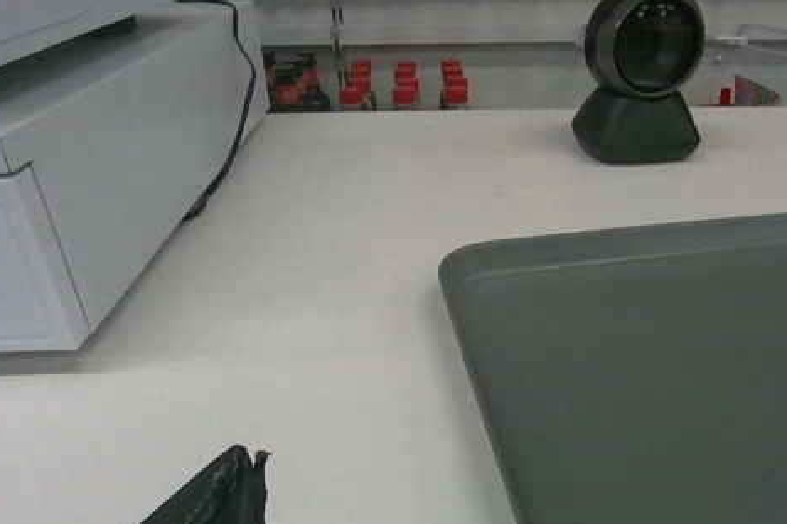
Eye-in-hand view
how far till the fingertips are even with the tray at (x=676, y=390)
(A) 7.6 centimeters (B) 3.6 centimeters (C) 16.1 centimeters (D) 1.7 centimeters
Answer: (C)
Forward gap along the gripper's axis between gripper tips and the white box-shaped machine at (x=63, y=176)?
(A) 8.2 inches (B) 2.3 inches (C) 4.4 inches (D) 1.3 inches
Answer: (A)
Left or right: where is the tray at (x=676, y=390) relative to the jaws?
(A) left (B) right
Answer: (B)
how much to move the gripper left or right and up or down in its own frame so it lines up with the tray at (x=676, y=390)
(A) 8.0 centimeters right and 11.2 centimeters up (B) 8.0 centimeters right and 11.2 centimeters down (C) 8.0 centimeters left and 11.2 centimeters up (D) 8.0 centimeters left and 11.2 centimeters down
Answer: (B)
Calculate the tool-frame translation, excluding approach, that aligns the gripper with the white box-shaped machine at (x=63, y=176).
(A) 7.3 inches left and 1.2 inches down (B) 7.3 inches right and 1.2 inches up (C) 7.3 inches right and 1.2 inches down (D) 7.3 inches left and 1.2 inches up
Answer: (A)
